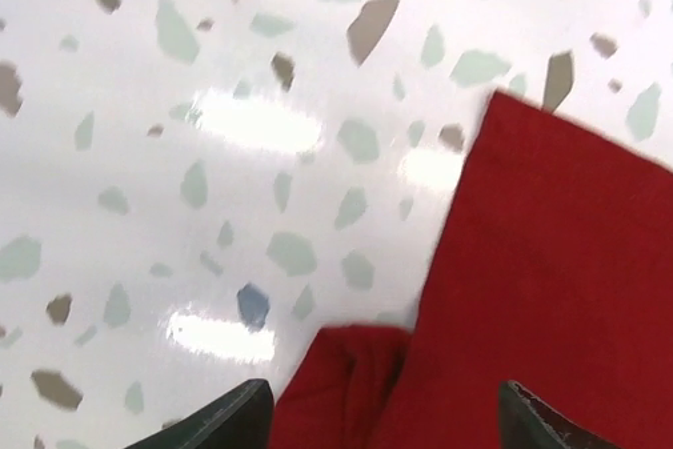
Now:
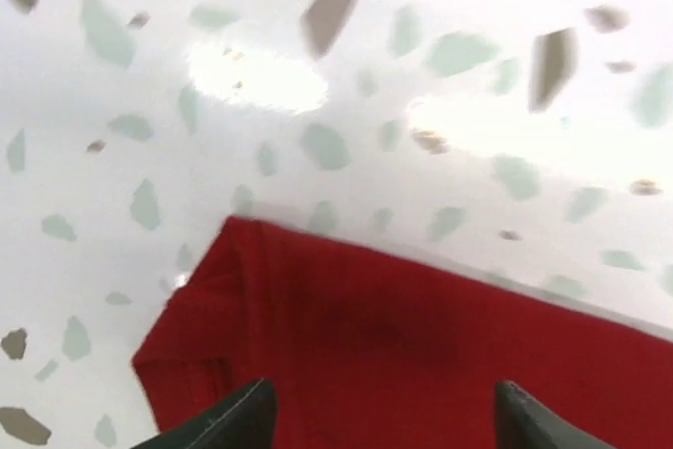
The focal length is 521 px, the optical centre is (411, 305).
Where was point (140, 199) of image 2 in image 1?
[191, 179]
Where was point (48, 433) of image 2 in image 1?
[80, 398]
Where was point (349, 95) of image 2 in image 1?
[382, 97]
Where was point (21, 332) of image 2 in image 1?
[67, 297]
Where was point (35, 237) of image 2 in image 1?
[91, 209]
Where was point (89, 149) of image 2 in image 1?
[150, 133]
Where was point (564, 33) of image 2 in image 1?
[564, 56]
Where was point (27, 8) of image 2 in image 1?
[110, 9]
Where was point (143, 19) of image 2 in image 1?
[209, 24]
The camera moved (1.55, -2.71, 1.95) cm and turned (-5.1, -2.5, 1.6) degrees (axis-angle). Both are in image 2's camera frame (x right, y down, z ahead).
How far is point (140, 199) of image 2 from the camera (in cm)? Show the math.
Same point in image 1: (191, 179)
Lens distortion: small
With the camera's turn undone = (191, 179) rotated by (5.1, 2.5, -1.6) degrees = (208, 137)
Shift in x = 208 − 140 = 68 px
Pixels from centre = 208 − 411 = -203 px
Depth = (focal length × move right − pixels from centre × move ahead) / shift = (521 × 1.55 − (-203) × 1.95) / 68 = (807.55 − (-395.85)) / 68 = 1203.4 / 68 = 17.7 cm
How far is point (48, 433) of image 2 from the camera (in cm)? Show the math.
Same point in image 1: (80, 398)
Lens distortion: small
With the camera's turn undone = (80, 398) rotated by (5.1, 2.5, -1.6) degrees = (117, 358)
Shift in y = 358 − 433 = -75 px
Pixels from centre = 358 − 305 = 53 px
Depth = (focal length × move down − pixels from centre × move ahead) / shift = (521 × (-2.71) − 53 × 1.95) / (-75) = (-1411.91 − 103.35) / (-75) = -1515.26 / (-75) = 20.2 cm
